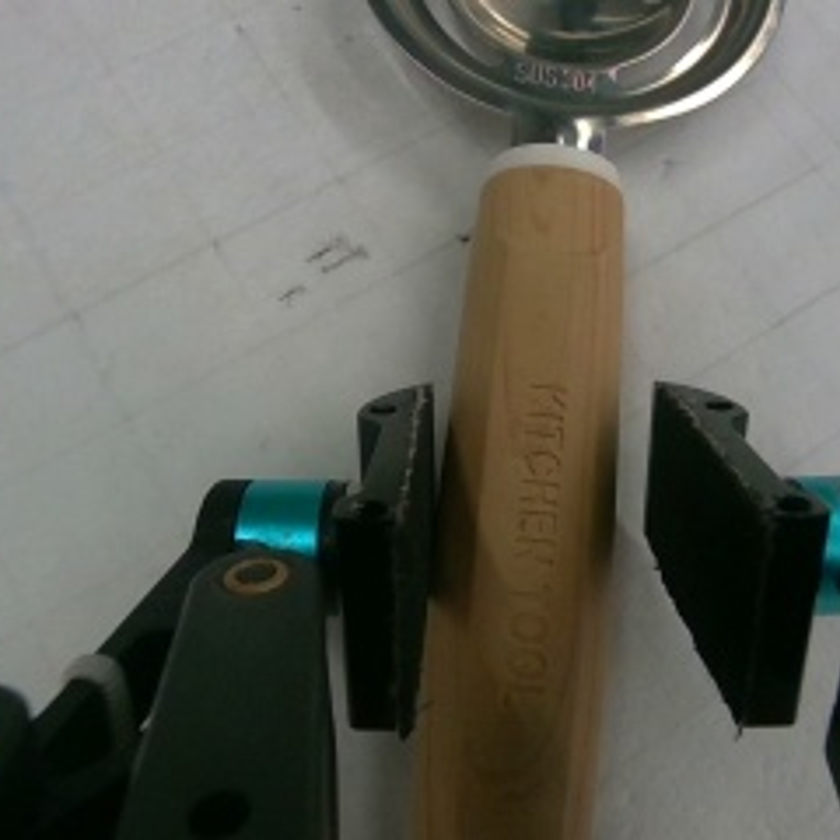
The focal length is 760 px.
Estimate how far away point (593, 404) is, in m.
0.089
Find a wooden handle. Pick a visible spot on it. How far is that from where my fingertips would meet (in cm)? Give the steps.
Where the fingertips would meet: pixel (524, 463), depth ≈ 11.2 cm
Wooden handle: pixel (512, 638), depth ≈ 8.0 cm
Ahead = object depth - fingertip depth = 8.0 - 11.2 = -3.2 cm
Right of the fingertips ≈ -0.4 cm
Down from the fingertips ≈ 1.7 cm
Total distance = sqrt(ahead^2 + right^2 + down^2) = sqrt((-3.2)^2 + (-0.4)^2 + 1.7^2) = 3.6 cm
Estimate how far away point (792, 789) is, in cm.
10.3
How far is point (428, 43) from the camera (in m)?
0.116
